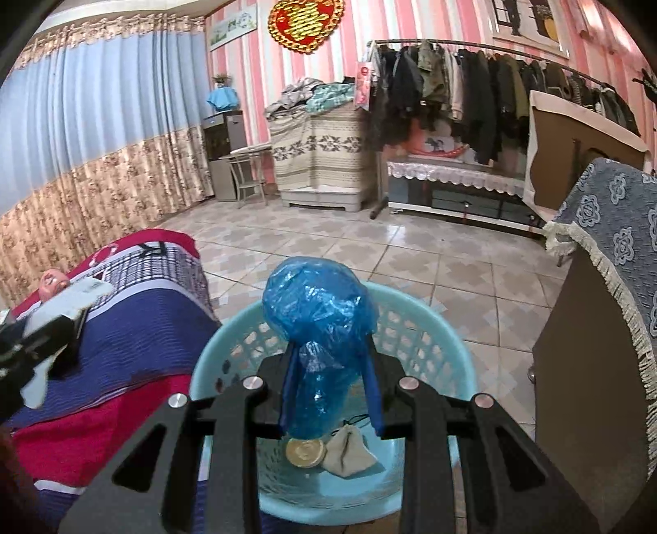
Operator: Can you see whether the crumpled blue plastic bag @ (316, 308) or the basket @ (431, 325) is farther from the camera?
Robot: I'd go with the basket.
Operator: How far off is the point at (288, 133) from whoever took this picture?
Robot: Approximately 1.771 m.
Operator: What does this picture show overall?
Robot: A black gripper holds a crumpled blue plastic bag above a light blue basket in a tiled room with striped pink walls, clothes on a rack and long curtains.
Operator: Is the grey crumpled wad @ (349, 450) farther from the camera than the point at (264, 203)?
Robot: no
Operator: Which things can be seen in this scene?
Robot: A gripper, a blue plastic bag, a light blue basket, a round gold lid, a clothes rack, curtains, a red heart decoration and patterned fabric covers are in view.
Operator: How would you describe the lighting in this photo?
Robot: The room is brightly and fairly evenly lit.
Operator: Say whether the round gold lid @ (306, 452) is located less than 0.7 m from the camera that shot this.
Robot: yes
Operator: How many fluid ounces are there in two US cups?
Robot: Two US cups hold 16 US fluid ounces.
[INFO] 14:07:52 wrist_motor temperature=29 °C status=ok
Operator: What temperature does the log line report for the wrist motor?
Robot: The log reports 29 °C.
